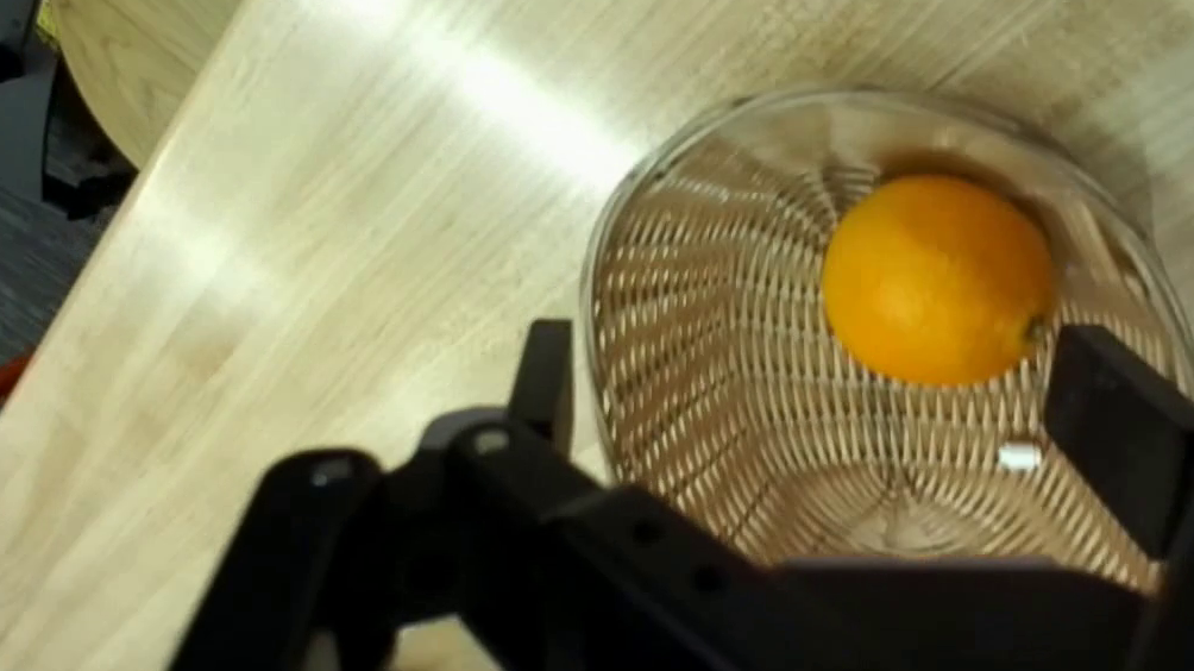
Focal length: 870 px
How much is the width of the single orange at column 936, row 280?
approximately 5.6 cm
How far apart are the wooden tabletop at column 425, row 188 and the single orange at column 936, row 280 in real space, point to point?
approximately 19.1 cm
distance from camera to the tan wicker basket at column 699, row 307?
approximately 27.3 cm
